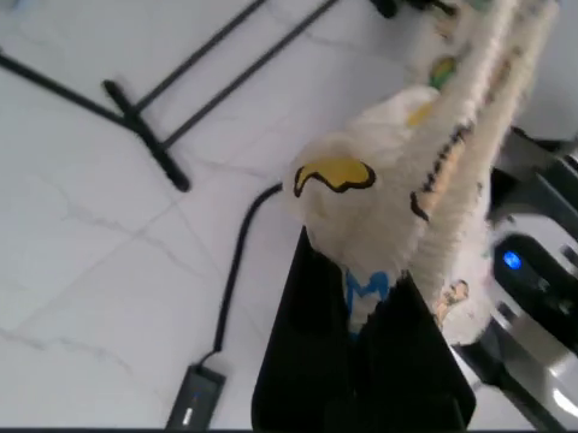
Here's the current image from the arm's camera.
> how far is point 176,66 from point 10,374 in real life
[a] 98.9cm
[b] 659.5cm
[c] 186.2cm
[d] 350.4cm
[a] 98.9cm
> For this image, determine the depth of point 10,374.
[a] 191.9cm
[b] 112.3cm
[b] 112.3cm
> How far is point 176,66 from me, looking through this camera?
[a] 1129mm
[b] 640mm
[a] 1129mm
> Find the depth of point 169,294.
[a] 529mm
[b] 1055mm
[b] 1055mm
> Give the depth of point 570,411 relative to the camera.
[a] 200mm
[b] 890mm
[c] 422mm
[c] 422mm
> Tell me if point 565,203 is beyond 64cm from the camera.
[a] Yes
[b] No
[b] No
